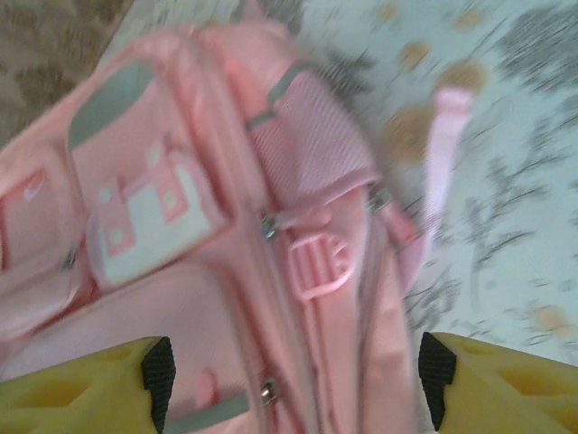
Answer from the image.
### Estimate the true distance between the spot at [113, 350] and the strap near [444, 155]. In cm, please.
about 20 centimetres

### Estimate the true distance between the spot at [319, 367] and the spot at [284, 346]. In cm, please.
about 2 centimetres

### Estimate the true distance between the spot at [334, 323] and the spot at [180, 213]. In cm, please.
about 12 centimetres

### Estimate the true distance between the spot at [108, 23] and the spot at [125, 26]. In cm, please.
about 5 centimetres

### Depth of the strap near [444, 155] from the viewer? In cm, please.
about 21 centimetres

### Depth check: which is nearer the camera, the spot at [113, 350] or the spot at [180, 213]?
the spot at [113, 350]

